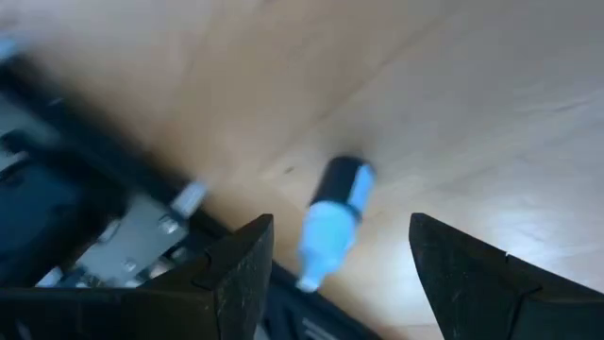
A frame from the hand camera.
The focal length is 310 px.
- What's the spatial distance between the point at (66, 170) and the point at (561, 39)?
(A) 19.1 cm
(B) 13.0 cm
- A
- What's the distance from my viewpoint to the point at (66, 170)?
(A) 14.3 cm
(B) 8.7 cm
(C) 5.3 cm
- A
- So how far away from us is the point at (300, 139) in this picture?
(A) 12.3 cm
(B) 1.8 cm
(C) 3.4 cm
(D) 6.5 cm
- A
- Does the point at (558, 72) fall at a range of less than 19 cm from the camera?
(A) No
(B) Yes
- B
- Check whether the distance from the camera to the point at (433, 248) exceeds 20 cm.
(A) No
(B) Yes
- A
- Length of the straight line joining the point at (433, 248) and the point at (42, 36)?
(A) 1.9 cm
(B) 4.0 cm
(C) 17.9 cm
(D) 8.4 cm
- C
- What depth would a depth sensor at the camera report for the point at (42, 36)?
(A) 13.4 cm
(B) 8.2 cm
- A
